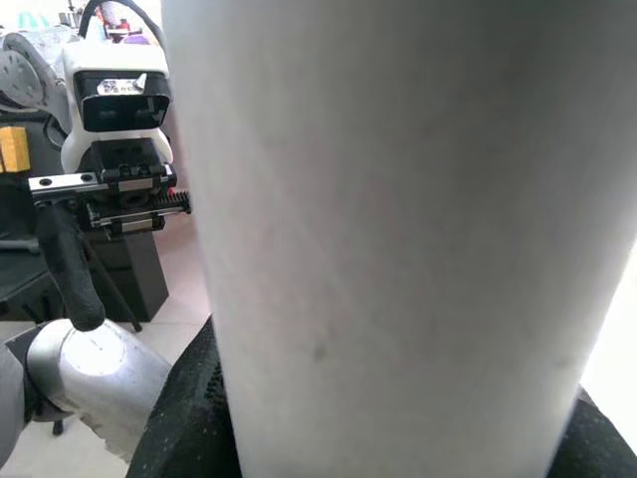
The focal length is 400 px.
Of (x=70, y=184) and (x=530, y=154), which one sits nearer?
(x=530, y=154)

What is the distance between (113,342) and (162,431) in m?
0.315

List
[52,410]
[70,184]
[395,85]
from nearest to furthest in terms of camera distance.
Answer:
[395,85] < [70,184] < [52,410]

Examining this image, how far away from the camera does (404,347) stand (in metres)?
0.057

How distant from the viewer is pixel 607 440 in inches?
2.51

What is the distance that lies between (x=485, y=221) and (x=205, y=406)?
5.1 cm

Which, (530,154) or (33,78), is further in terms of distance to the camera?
(33,78)

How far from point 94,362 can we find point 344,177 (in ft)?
1.124

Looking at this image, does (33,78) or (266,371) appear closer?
(266,371)

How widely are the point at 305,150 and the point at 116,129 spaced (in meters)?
0.230

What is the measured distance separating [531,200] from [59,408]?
0.386 meters

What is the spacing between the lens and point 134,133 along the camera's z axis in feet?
0.825

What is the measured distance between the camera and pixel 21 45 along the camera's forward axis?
246 mm

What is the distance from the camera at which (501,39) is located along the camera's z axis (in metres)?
0.048

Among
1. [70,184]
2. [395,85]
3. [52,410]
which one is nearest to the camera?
[395,85]

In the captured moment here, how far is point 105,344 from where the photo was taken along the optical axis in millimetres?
330

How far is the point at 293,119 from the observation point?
0.053 meters

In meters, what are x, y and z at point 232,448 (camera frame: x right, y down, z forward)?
(-0.014, 0.035, 0.065)

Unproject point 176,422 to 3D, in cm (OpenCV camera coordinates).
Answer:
(-2.2, 2.9, 6.2)

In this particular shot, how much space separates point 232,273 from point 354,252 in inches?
0.80

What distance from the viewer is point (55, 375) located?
12.32 inches

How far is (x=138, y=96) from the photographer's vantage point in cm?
22.2

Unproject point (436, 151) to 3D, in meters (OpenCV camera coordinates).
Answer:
(0.015, -0.010, 0.051)
